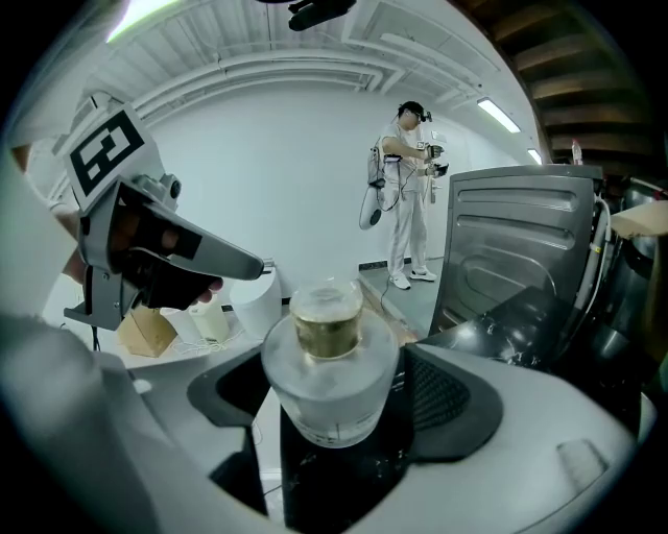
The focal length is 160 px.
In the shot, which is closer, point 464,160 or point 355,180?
point 355,180

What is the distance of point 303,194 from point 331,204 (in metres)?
0.32

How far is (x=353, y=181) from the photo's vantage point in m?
1.62

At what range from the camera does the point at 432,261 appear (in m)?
2.08

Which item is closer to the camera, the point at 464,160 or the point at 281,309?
the point at 281,309

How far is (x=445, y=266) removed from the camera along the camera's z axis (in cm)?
61.0

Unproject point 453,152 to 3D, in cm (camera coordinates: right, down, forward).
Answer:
(179.4, -171.1, 172.7)

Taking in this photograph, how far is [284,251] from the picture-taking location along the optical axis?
1.68m

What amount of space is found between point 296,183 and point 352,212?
26.59 inches

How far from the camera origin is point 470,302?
19.43 inches

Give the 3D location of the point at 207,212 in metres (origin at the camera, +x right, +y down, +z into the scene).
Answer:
(-1.349, -0.582, 1.376)

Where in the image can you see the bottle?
(328, 323)

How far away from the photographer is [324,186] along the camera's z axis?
157.2cm

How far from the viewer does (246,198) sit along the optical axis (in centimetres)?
143.9

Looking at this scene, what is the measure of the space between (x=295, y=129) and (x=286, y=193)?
2.318ft

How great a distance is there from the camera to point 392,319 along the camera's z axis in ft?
3.77

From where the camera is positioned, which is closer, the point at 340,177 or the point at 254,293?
the point at 254,293

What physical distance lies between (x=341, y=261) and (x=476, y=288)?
4.816 ft
